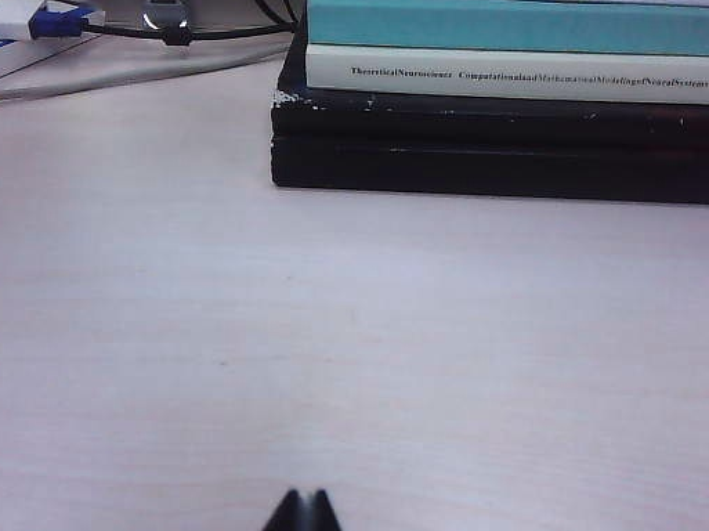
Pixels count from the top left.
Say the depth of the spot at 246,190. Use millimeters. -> 379 millimeters
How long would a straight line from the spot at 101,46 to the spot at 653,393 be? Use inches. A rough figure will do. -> 21 inches
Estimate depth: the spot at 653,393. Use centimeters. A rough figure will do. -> 26 centimeters
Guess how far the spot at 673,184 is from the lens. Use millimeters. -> 367 millimeters
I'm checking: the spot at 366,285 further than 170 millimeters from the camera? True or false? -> True
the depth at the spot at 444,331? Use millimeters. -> 288 millimeters
